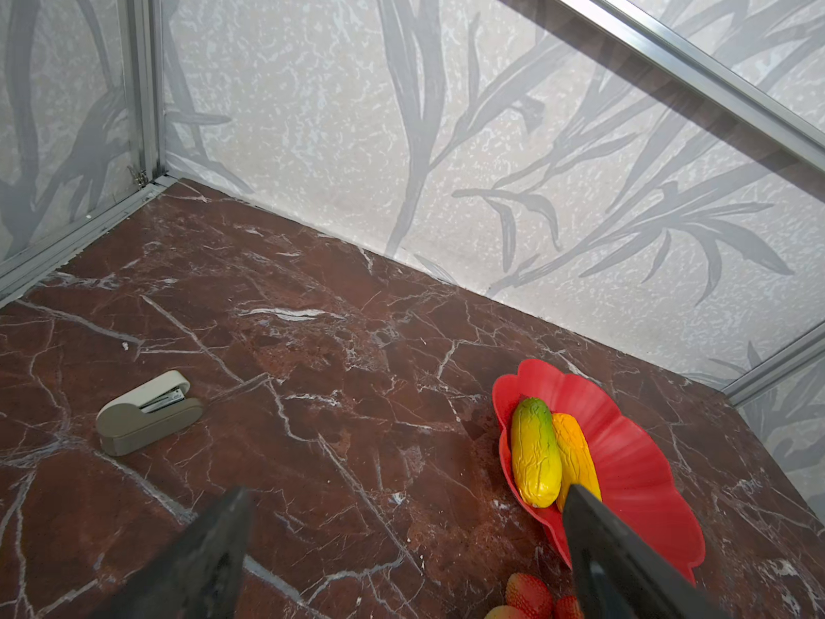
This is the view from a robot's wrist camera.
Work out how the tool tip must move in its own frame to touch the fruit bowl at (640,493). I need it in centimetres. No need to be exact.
right by 28, down by 28, forward by 21

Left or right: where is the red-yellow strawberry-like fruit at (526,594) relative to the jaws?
right

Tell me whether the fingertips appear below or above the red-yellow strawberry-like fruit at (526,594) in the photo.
Above.

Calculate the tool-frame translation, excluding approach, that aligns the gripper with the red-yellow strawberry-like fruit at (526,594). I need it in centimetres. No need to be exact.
right by 10, down by 23

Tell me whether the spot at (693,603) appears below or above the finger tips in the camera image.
Below.

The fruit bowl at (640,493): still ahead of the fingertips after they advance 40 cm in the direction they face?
No.

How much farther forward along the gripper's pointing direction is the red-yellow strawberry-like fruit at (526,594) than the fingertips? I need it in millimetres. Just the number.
89

